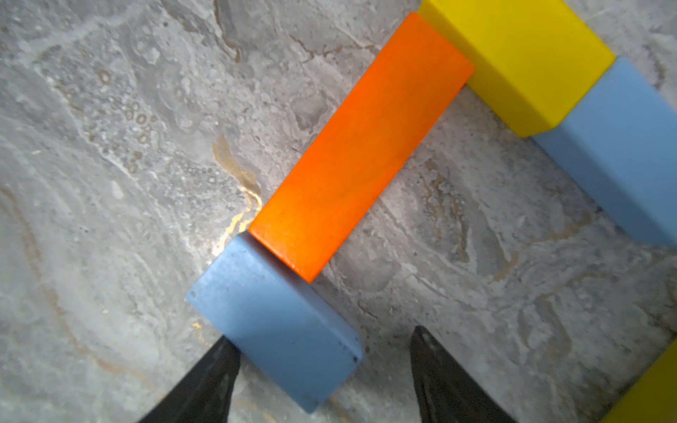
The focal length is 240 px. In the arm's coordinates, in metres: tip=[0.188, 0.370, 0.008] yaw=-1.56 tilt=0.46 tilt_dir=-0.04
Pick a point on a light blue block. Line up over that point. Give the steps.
Light blue block: at (279, 322)
Where the gripper would land: (330, 343)
Gap right in the picture ≈ -0.018 m
Gap up in the picture ≈ 0.013 m
Picture right, in the arm's axes = (cos(yaw), sin(yaw)) = (cos(-1.56), sin(-1.56)) = (0.011, -1.000)
Picture up, in the arm's axes = (-sin(yaw), cos(yaw)) = (1.000, 0.011)
Move = gap right × picture right + gap up × picture up = -0.018 × (0.011, -1.000) + 0.013 × (1.000, 0.011) = (0.013, 0.018) m
Goal = tip + move = (0.188, 0.370) + (0.013, 0.018) = (0.201, 0.388) m
Length of the move = √(0.013² + 0.018²) = 0.022 m
Lined up already (within 0.02 m)? 0.022 ≥ 0.02, so no
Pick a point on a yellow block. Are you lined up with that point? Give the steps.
Yellow block: at (524, 62)
Where the gripper would land: (330, 343)
Gap right in the picture ≈ 0.063 m
Gap up in the picture ≈ 0.096 m
Picture right, in the arm's axes = (cos(yaw), sin(yaw)) = (cos(-1.56), sin(-1.56)) = (0.011, -1.000)
Picture up, in the arm's axes = (-sin(yaw), cos(yaw)) = (1.000, 0.011)
Move = gap right × picture right + gap up × picture up = 0.063 × (0.011, -1.000) + 0.096 × (1.000, 0.011) = (0.097, -0.062) m
Goal = tip + move = (0.188, 0.370) + (0.097, -0.062) = (0.285, 0.308) m
Length of the move = √(0.097² + (-0.062)²) = 0.115 m
Lined up (within 0.02 m)? 0.115 ≥ 0.02, so no
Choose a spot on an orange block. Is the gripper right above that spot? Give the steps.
Orange block: at (359, 146)
Where the gripper would land: (330, 343)
Gap right in the picture ≈ 0.009 m
Gap up in the picture ≈ 0.070 m
Picture right, in the arm's axes = (cos(yaw), sin(yaw)) = (cos(-1.56), sin(-1.56)) = (0.011, -1.000)
Picture up, in the arm's axes = (-sin(yaw), cos(yaw)) = (1.000, 0.011)
Move = gap right × picture right + gap up × picture up = 0.009 × (0.011, -1.000) + 0.070 × (1.000, 0.011) = (0.070, -0.008) m
Goal = tip + move = (0.188, 0.370) + (0.070, -0.008) = (0.258, 0.362) m
Length of the move = √(0.070² + (-0.008)²) = 0.070 m
Lined up (within 0.02 m)? 0.070 ≥ 0.02, so no
